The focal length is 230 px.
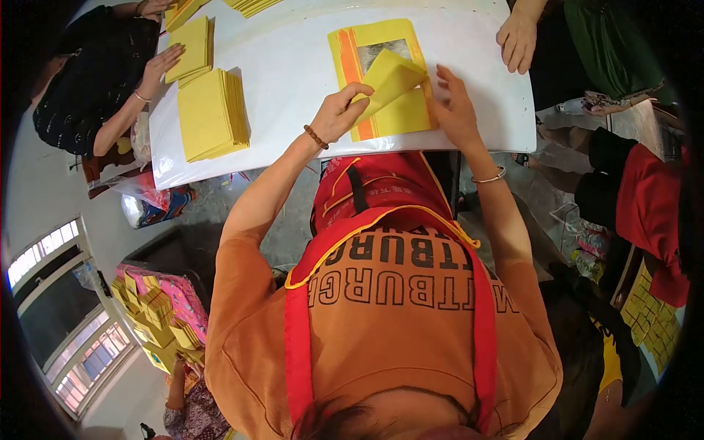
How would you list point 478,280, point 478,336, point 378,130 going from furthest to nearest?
1. point 378,130
2. point 478,280
3. point 478,336

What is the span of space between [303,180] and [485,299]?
1.293m

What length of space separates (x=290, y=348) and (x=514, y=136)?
48.7cm

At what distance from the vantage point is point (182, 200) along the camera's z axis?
144.2cm

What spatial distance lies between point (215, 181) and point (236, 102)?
1.454 metres

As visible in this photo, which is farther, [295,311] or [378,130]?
[378,130]

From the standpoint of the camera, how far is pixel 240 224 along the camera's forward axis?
0.299 metres

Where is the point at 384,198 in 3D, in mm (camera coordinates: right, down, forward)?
(59, -46, 413)

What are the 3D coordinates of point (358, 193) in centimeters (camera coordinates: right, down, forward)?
(1.3, -6.0, 45.6)

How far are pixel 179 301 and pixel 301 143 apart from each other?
3.405 feet

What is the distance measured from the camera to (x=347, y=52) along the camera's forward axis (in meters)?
0.322

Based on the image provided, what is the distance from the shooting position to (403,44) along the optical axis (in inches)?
11.95

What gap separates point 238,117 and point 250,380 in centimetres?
42.9

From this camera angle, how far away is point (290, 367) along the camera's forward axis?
5.70 inches

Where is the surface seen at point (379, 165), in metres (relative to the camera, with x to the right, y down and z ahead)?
(0.062, -0.131, 0.498)

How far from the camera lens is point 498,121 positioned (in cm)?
32.6

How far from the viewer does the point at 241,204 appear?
30.6 centimetres

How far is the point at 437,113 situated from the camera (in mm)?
300

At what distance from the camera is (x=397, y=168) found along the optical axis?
479 mm

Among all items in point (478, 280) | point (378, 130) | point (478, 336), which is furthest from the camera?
point (378, 130)

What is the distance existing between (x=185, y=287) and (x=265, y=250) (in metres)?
0.833

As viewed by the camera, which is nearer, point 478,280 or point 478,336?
point 478,336
